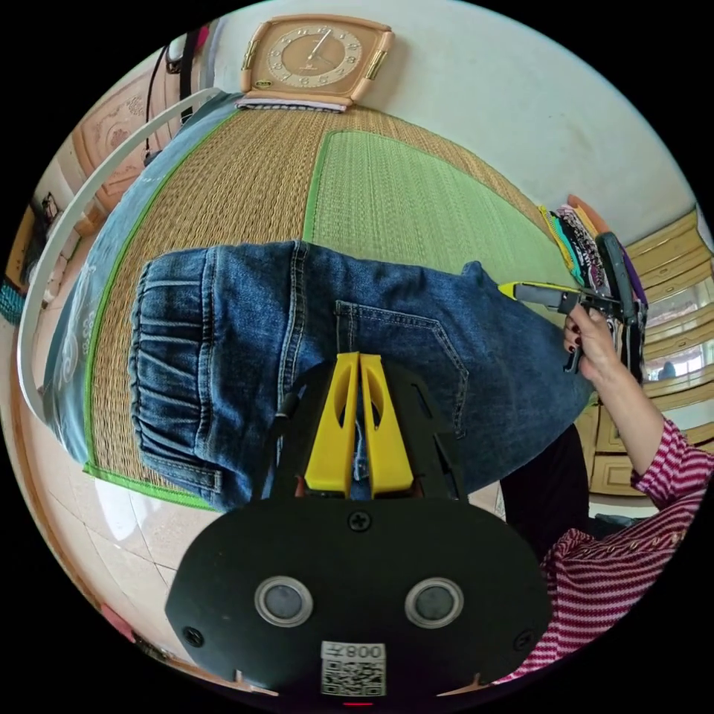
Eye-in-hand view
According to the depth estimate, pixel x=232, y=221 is 20.8 centimeters from the camera.
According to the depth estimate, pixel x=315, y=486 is 6.3 centimeters from the camera.
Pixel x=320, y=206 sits 24.0 centimeters from the camera.
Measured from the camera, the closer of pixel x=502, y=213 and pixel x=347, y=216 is pixel x=347, y=216.
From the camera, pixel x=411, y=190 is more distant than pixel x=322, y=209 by 6.8 centimeters.
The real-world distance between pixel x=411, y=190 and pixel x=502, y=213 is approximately 36.7 centimeters.
